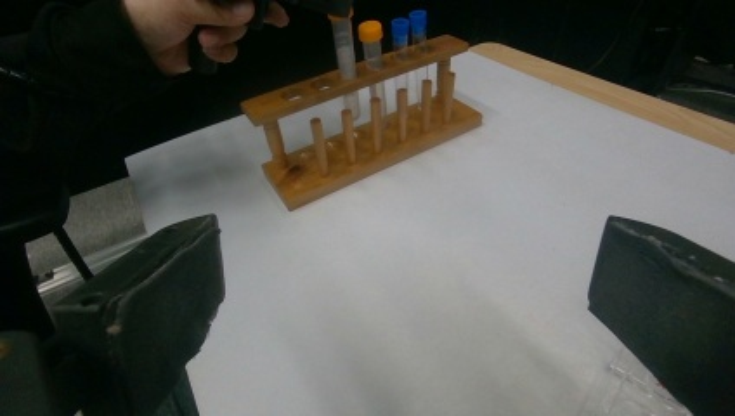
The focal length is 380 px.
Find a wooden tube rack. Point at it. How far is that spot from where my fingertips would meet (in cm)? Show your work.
Where the fingertips would meet: pixel (396, 229), depth ≈ 11.2 cm
Wooden tube rack: pixel (307, 172), depth ≈ 36.7 cm
Forward = object depth − fingertip depth = 36.7 − 11.2 = 25.5 cm
Right of the fingertips ≈ -6.6 cm
Down from the fingertips ≈ -4.1 cm
Total distance = √(forward² + right² + down²) = √(25.5² + (-6.6)² + (-4.1)²) = 26.7 cm
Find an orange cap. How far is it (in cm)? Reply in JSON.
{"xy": [371, 28], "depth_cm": 33.4}
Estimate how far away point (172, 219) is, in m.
0.357
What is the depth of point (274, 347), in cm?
25.3
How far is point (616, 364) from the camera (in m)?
0.227
